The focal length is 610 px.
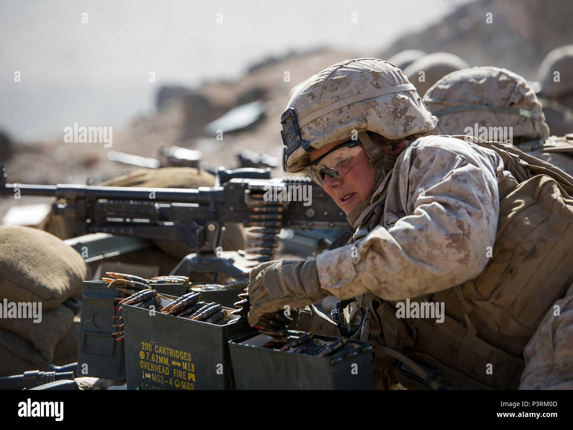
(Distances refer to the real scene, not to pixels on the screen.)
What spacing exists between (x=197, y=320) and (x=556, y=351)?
1.69 meters

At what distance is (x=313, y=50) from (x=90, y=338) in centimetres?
3689

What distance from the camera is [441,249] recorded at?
8.04 ft

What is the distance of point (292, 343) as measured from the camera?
9.14 ft

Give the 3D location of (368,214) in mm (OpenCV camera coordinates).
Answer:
(439, -1, 3236)

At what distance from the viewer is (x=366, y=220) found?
3.24 m

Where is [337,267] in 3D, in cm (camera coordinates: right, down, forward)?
(22, 23, 265)

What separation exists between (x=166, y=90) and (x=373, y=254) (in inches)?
1250

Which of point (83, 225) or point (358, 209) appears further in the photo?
point (83, 225)

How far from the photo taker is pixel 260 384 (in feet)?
9.18

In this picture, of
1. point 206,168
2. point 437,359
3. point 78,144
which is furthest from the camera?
point 78,144

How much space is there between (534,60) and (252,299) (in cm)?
2556

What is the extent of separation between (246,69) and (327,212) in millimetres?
31997

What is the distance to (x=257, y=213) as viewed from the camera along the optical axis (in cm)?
709

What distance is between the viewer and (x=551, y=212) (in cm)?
278

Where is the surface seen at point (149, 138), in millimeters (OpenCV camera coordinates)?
(-6303, -3514, 27965)

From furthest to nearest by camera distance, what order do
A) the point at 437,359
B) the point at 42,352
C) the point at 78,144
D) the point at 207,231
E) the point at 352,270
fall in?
the point at 78,144, the point at 207,231, the point at 42,352, the point at 437,359, the point at 352,270

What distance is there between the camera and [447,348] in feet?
10.1

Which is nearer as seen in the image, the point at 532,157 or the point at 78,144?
the point at 532,157

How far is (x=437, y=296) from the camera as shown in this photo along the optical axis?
121 inches

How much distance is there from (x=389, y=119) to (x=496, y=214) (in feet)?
3.09

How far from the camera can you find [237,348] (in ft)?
9.40

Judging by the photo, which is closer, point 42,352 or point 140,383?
point 140,383
